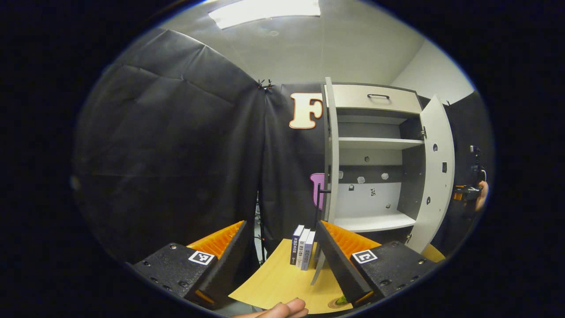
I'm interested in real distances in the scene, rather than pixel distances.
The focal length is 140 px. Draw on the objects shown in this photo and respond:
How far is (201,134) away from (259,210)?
27.20 inches

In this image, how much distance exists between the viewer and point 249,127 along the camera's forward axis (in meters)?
0.766

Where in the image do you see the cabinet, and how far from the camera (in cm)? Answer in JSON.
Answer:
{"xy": [375, 176], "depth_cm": 68.3}

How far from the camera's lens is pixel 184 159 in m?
0.391

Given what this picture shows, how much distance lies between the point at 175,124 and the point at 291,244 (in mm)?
1039

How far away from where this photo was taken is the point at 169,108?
313 millimetres

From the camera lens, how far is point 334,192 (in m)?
0.291

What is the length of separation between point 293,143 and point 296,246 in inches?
27.35

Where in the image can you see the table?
[273,282]

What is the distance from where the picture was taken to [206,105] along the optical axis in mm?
468

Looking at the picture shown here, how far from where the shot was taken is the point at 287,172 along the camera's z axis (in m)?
0.923

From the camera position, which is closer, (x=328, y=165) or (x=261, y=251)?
(x=328, y=165)

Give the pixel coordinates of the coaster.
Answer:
[334,304]

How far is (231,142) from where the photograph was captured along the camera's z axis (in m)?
0.621

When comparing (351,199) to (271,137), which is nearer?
(351,199)

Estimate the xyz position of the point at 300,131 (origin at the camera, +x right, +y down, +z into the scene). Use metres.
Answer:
(0.124, -0.222, 0.895)

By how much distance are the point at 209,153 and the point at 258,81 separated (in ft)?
2.504

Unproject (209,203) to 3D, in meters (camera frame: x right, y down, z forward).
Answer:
(-0.285, 0.191, 0.486)

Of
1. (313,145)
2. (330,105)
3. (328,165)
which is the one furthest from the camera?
(313,145)

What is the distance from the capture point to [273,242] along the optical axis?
88.7 centimetres
